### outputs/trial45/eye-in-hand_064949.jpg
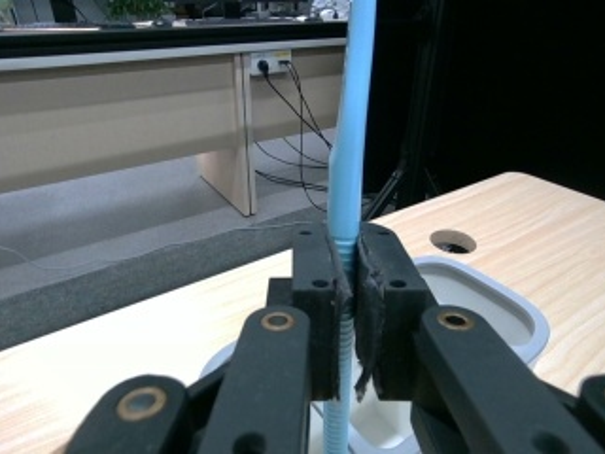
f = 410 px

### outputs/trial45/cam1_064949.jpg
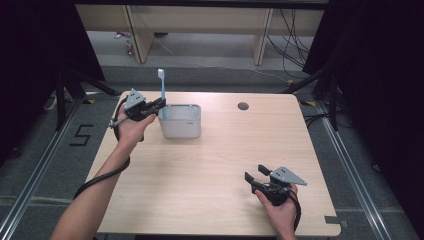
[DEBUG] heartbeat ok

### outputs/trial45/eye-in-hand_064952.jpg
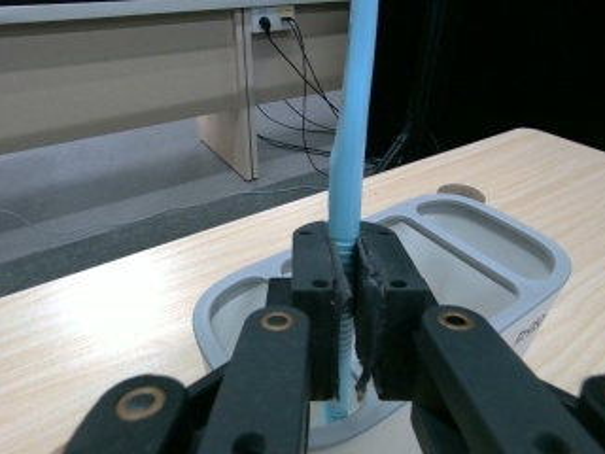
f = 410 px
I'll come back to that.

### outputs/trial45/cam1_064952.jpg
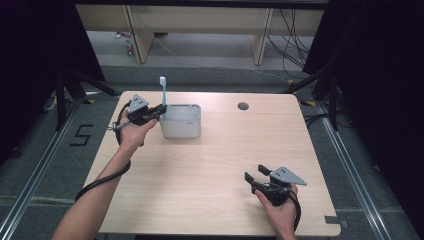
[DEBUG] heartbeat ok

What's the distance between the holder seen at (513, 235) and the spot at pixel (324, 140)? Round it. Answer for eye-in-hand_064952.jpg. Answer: about 193 centimeters
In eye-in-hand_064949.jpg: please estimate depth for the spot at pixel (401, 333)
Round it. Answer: about 8 centimeters
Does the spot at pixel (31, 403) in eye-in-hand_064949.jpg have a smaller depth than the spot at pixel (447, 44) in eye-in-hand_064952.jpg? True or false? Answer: true
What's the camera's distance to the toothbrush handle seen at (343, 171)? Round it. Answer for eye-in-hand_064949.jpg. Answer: about 10 centimeters
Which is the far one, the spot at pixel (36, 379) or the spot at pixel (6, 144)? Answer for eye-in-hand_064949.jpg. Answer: the spot at pixel (6, 144)
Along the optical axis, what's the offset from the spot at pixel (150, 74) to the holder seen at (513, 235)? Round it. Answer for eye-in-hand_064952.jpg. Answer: about -121 centimeters
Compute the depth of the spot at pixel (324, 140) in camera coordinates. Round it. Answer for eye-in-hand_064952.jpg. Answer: about 206 centimeters
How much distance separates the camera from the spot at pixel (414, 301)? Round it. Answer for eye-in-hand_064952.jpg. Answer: about 8 centimeters
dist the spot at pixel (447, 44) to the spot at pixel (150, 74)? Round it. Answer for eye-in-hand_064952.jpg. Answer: about 97 centimeters
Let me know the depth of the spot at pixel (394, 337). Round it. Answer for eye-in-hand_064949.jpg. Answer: about 8 centimeters
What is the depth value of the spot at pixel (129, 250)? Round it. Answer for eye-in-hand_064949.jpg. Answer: about 163 centimeters
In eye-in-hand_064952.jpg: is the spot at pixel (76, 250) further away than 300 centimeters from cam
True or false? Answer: false
